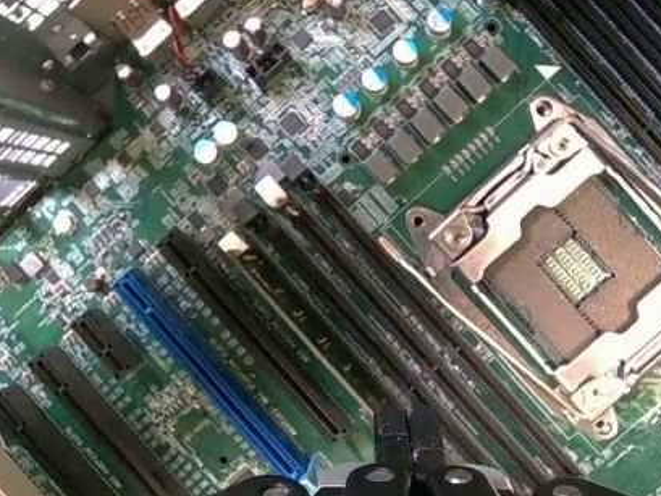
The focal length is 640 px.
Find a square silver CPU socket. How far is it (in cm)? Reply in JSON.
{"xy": [587, 264], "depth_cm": 21.2}
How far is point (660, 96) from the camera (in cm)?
20.9
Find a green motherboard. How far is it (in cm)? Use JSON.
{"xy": [327, 97], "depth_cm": 21.7}
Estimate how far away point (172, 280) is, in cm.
22.2
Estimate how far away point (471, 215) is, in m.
0.212
